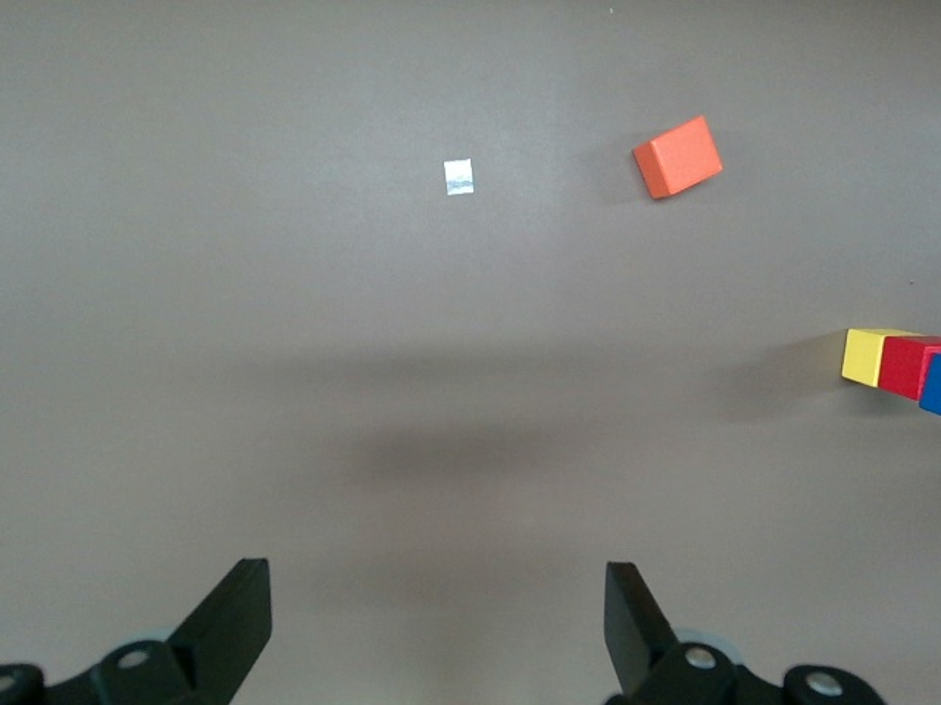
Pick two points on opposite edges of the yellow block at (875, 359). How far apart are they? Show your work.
Real size ≈ 5.5 cm
Opposite edges: (871, 387), (880, 329)
Size in the image = √((880 − 871)² + (387 − 329)²) = 59 px
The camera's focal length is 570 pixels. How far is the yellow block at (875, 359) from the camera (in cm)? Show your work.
Distance from the camera = focal length × real size ÷ size in the image = 570 × 5.5 ÷ 59 = 53.1 cm
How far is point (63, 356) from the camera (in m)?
0.534
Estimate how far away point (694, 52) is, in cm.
50.4
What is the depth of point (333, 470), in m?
0.569
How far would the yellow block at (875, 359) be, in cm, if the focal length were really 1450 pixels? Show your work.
Distance from the camera = focal length × real size ÷ size in the image = 1450 × 5.5 ÷ 59 = 135.2 cm
